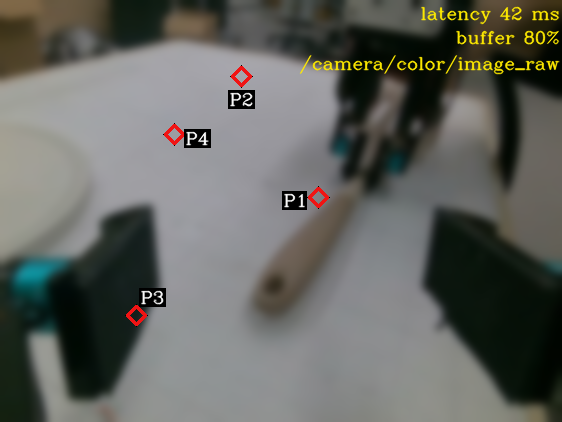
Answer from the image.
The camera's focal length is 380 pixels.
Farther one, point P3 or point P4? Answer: Point P4.
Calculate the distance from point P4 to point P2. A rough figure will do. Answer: 22 centimeters.
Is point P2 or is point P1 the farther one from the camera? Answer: Point P2.
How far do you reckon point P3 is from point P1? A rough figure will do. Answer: 21 centimeters.
